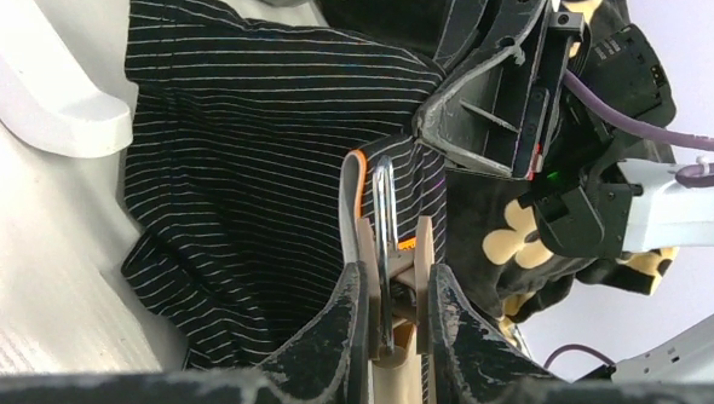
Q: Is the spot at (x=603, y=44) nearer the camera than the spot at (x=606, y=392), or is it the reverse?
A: the spot at (x=606, y=392)
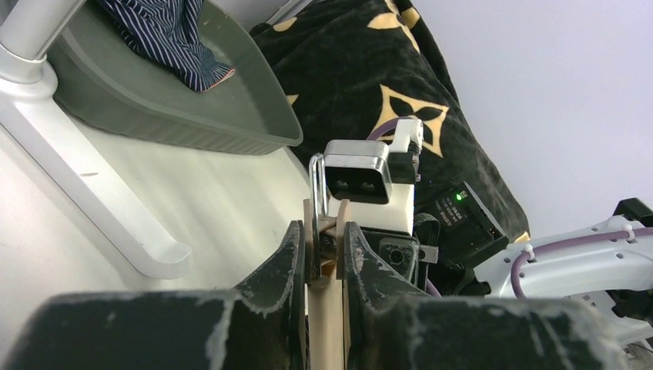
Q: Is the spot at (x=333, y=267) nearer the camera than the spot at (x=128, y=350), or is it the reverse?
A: the spot at (x=128, y=350)
